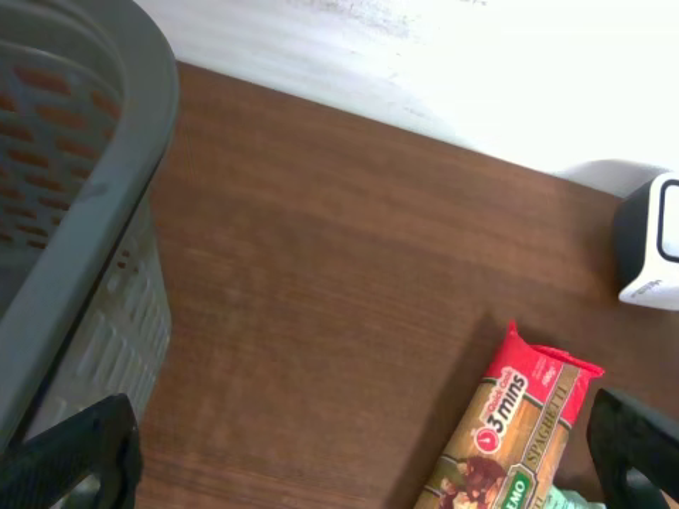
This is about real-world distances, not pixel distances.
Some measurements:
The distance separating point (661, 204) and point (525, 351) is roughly 216 millimeters.
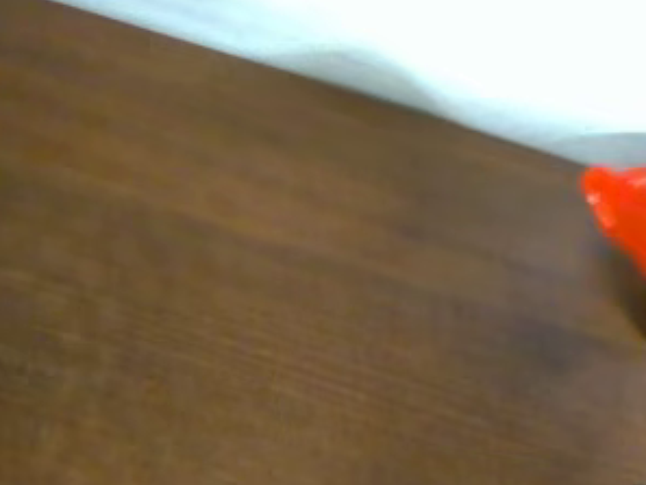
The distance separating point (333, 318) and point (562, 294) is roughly 174 millimeters.
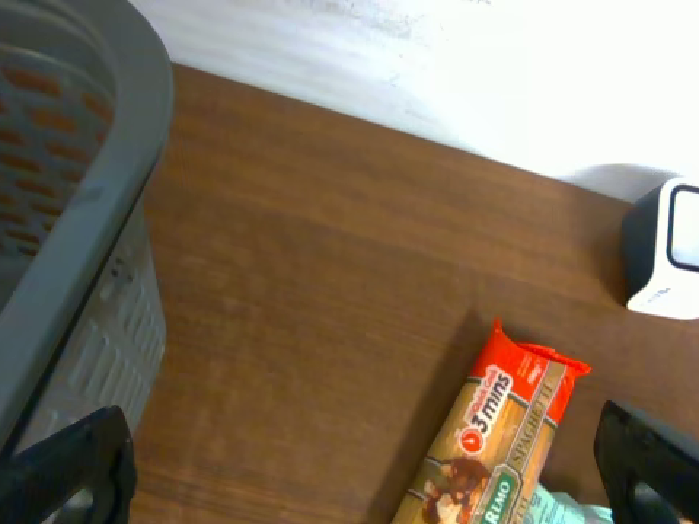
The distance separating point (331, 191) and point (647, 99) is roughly 321 millimeters.
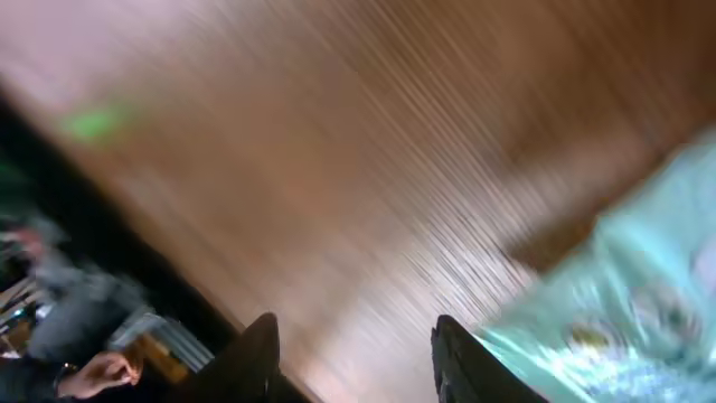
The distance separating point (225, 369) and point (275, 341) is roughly 31 millimeters.
